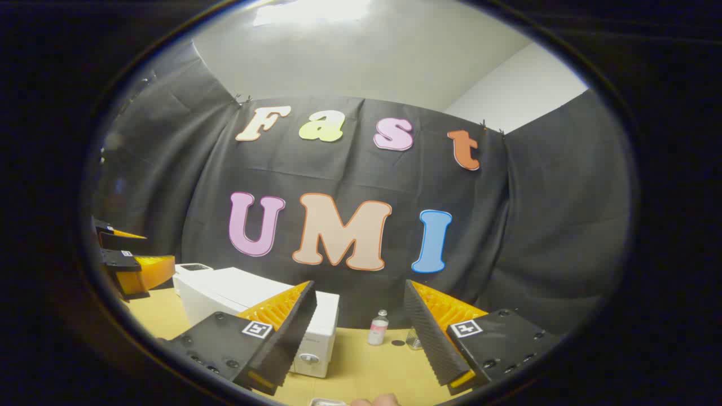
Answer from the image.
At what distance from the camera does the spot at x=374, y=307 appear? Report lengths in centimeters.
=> It's 64.8 centimetres away.
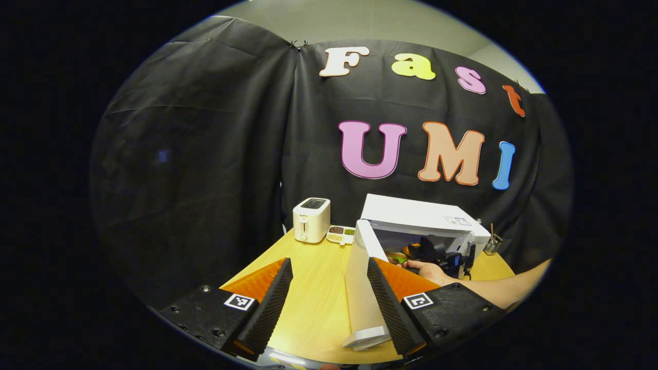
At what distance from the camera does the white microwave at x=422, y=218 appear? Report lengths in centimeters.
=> It's 38.9 centimetres away.
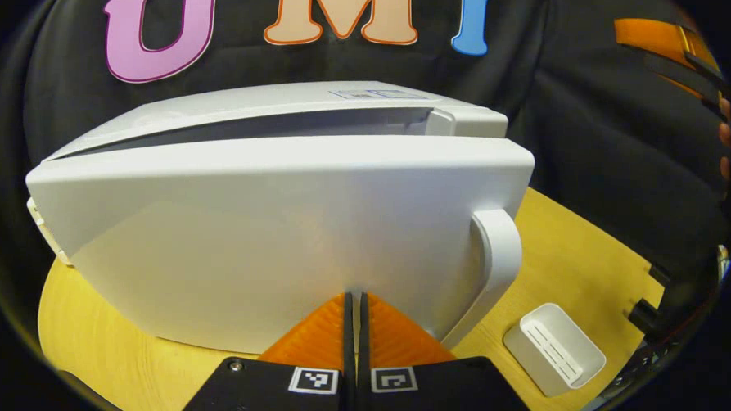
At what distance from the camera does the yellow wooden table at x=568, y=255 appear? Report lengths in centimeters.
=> It's 36.5 centimetres away.
